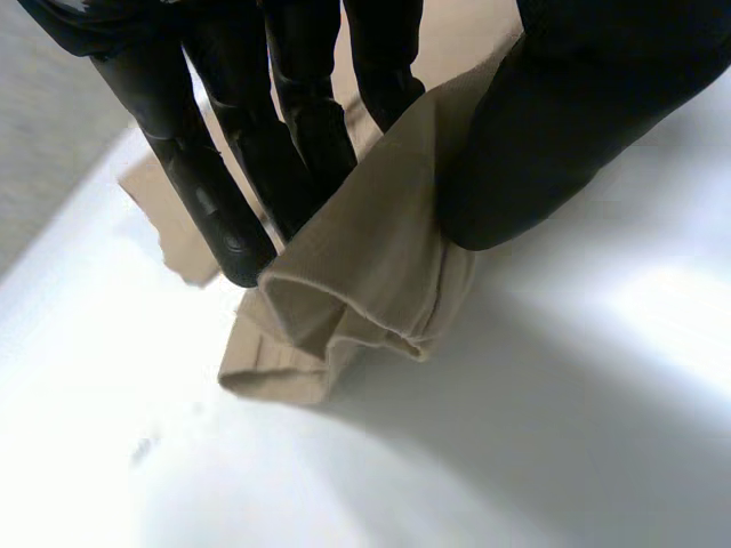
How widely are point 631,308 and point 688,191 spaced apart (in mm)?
71

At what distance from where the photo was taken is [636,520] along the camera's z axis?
0.182 meters

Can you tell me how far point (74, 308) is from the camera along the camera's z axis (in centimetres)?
52.5

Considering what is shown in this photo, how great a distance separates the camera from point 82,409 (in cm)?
41.4

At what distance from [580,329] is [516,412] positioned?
0.172 ft

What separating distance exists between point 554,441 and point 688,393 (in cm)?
6.0

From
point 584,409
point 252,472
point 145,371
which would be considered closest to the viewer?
point 584,409

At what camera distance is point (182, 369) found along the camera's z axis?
0.371 metres

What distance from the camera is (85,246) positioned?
0.599 metres

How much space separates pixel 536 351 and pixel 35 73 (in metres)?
0.748

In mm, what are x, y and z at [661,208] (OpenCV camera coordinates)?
(153, -36, 231)

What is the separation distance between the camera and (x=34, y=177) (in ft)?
2.179

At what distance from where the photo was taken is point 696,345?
0.653 feet

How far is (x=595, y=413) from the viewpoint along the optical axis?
204 mm

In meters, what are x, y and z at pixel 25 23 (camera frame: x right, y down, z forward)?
(-0.456, -0.341, 0.597)

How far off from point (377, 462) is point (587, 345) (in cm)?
12.4

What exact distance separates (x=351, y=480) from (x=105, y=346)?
330mm

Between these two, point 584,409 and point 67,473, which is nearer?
point 584,409

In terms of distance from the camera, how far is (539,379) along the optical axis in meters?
0.220

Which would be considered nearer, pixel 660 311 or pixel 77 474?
pixel 660 311

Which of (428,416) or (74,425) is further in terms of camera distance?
(74,425)

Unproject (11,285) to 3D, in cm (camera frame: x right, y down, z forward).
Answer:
(-52.3, 1.2, 65.6)

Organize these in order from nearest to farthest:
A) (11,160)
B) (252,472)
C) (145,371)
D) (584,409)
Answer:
(584,409) < (252,472) < (145,371) < (11,160)
